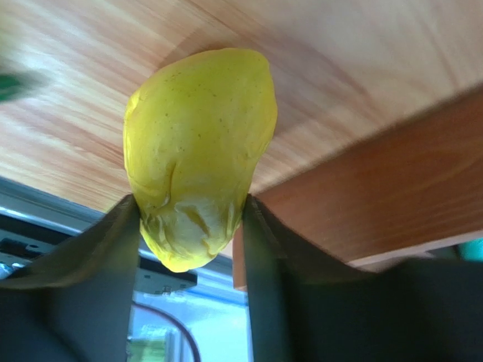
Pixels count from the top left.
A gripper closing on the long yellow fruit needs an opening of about 5.1 cm.
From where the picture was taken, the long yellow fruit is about 11.1 cm away.
